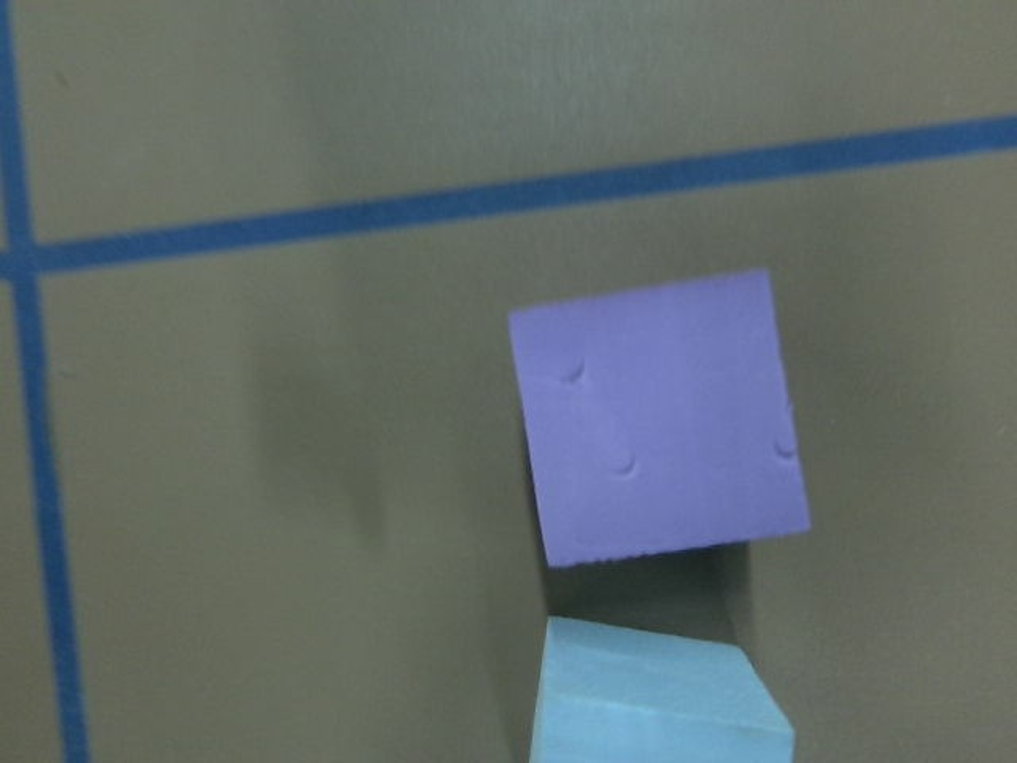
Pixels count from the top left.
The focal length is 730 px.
In reality, the purple block located at (655, 390) is 6.4 cm wide.
The purple block located at (655, 390) and the blue block located at (626, 695) sit about 7.7 cm from each other.
